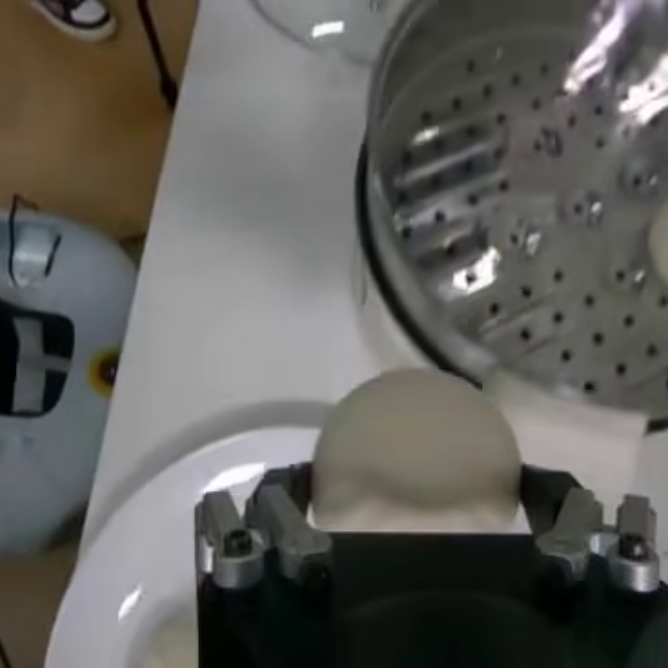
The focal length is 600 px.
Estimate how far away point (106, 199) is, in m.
1.362
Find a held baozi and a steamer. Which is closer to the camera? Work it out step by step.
Held baozi: at (415, 452), depth ≈ 21.9 cm
Steamer: at (526, 292), depth ≈ 37.5 cm
Comparison: 21.9 < 37.5
Closer to the camera: held baozi
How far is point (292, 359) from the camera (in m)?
0.491
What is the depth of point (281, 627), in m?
0.131
